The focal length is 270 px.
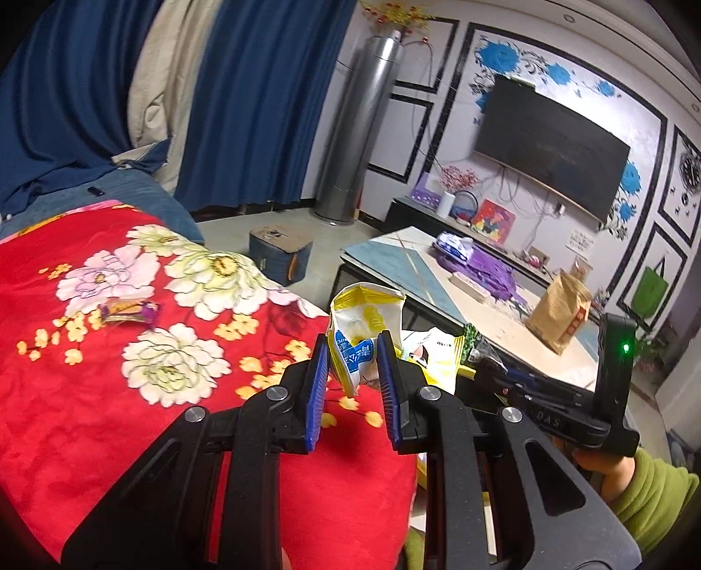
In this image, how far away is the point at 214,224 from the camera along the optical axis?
5.675 feet

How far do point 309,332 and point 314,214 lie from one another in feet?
7.340

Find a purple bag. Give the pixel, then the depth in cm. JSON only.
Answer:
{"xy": [486, 267], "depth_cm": 103.9}

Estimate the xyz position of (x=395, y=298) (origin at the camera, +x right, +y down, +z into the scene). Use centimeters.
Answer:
(2.2, 0.9, 13.3)

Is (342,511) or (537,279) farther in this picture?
(537,279)

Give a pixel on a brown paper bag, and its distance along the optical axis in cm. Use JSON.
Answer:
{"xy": [563, 315], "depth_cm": 67.5}

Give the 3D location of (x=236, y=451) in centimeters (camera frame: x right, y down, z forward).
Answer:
(-2.7, 4.0, 5.0)

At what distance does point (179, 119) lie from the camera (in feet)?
3.496

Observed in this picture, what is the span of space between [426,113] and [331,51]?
38.10 inches

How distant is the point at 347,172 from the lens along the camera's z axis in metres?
2.186

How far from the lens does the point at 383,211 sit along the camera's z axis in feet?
8.166

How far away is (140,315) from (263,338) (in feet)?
0.459

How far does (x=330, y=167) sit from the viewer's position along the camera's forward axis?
2211 mm

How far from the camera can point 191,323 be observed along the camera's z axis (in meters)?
0.260

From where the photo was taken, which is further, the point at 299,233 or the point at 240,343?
the point at 299,233

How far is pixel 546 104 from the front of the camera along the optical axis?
4.294 feet

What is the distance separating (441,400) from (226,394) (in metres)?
0.204

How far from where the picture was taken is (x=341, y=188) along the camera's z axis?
7.401 feet

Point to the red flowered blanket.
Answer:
(88, 395)

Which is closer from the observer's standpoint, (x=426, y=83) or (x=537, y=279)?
(x=537, y=279)
